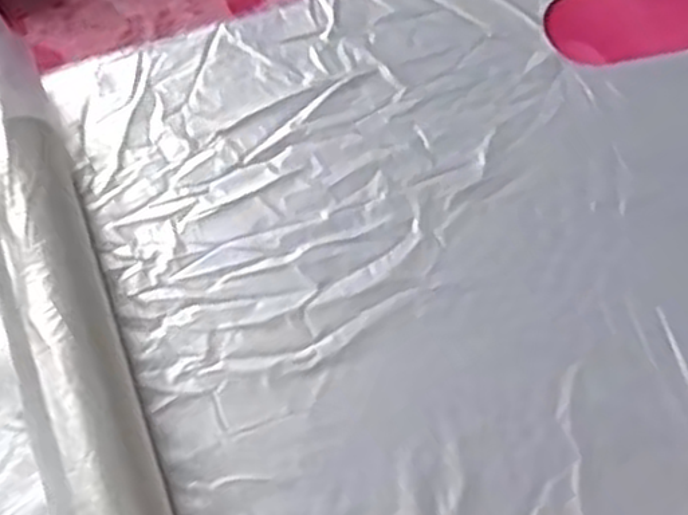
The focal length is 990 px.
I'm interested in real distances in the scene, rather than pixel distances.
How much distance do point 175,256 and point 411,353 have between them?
106mm

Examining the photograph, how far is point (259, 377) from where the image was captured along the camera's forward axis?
1.299 feet

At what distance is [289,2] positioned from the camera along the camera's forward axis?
0.472 meters

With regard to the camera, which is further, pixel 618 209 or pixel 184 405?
pixel 618 209

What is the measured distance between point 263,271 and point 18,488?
0.128 metres

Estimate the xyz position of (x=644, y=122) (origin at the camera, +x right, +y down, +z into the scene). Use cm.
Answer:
(13.4, -6.1, 45.3)

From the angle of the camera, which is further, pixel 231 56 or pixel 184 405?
pixel 231 56

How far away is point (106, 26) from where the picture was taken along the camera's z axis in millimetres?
460

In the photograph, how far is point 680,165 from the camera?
44.4 centimetres

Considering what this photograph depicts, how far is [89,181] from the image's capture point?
1.395 feet

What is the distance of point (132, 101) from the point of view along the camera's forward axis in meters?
0.442

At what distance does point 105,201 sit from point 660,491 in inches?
9.85

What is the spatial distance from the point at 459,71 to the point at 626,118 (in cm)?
7.8

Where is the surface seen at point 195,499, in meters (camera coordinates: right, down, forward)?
(-0.056, 0.090, 0.374)

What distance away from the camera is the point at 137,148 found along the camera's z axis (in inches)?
17.07

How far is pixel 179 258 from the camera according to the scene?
1.358 ft

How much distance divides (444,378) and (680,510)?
0.098 meters

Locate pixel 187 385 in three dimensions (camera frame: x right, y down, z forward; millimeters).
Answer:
(-62, 50, 392)

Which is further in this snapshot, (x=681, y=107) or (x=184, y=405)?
(x=681, y=107)

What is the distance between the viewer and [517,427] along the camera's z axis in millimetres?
393

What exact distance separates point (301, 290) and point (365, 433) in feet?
0.211
